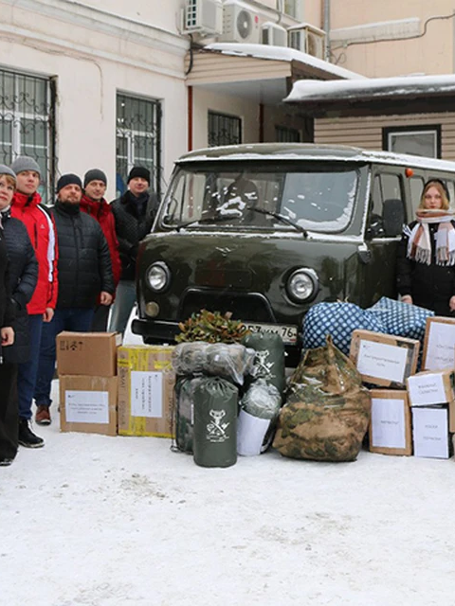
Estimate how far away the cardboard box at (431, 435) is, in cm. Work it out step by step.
Endpoints: (431, 406), (431, 458)
True size ≈ 32.2 cm
Apparent size = 458 − 406 = 52 px
Focal length ≈ 930 px
Distance from the camera = focal length × true size ÷ apparent size = 930 × 32.2 ÷ 52 = 575.9 cm
